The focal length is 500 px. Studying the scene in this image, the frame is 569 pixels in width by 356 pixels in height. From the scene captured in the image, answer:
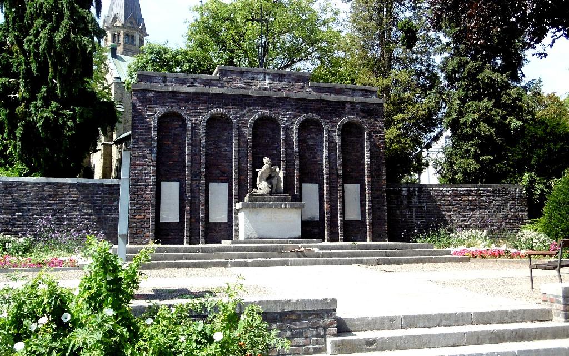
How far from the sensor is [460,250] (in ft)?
49.6

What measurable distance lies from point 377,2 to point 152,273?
937 inches

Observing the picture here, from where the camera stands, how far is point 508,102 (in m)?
23.3

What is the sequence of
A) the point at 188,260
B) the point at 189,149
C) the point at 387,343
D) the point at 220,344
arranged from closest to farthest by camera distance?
the point at 220,344 < the point at 387,343 < the point at 188,260 < the point at 189,149

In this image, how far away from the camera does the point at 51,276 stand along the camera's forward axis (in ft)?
16.0

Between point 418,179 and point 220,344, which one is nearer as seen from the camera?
point 220,344

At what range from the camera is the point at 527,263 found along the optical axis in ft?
45.6

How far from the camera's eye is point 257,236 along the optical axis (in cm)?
1562

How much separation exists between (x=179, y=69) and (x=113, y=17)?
45.9 m

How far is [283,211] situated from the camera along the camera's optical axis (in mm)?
15922

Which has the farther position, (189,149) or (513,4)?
(189,149)

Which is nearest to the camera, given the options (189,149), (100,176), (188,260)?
(188,260)

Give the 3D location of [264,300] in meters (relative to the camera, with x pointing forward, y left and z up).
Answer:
(5.48, 0.22, -1.34)

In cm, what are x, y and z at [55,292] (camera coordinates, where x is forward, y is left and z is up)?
(452, 207, -104)

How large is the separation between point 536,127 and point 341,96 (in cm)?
887

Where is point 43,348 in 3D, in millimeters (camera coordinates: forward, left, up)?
(4188, 2023, -1429)

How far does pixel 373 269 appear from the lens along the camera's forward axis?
12289 millimetres

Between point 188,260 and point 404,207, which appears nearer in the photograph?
point 188,260

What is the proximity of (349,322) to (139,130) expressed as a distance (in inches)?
475

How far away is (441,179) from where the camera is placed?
26828 mm

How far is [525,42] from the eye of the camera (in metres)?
15.0

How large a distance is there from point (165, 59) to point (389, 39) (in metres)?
13.1

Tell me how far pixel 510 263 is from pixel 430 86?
1628 centimetres
